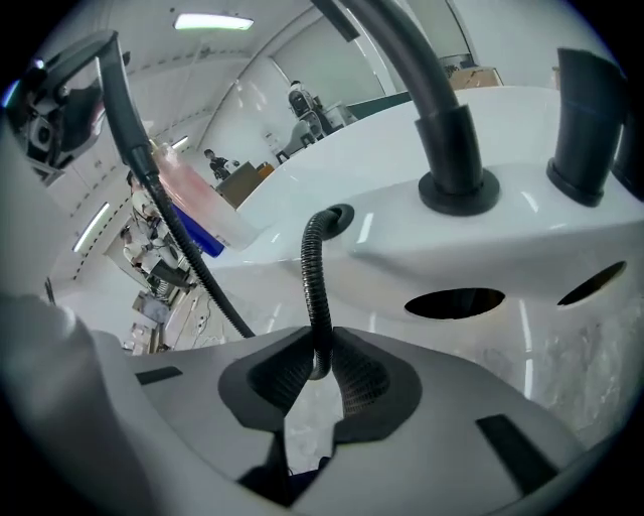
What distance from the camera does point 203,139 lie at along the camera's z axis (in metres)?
3.688

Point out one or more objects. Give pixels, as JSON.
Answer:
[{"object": "black ribbed hose", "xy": [315, 292]}, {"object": "holder", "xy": [336, 215]}]

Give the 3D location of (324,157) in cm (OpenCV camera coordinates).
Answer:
(0.7, -48.1, 69.6)

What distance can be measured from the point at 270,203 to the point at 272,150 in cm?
402.0

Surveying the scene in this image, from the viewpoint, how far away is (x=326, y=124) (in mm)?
2245

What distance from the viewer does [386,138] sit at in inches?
20.83

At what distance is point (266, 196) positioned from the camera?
0.708 metres

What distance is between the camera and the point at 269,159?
152.68 inches

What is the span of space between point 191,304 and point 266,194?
237.6 centimetres

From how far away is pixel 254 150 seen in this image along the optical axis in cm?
373.7

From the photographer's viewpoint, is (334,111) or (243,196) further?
(334,111)

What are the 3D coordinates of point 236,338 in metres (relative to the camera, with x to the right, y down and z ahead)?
(-0.644, 0.632, 0.974)

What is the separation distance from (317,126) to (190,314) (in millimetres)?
3375

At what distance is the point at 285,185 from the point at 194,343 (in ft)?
5.893

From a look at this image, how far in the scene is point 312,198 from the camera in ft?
2.767

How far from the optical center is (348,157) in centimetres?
65.0

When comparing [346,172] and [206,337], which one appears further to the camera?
[206,337]

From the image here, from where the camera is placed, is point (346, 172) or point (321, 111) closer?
point (346, 172)
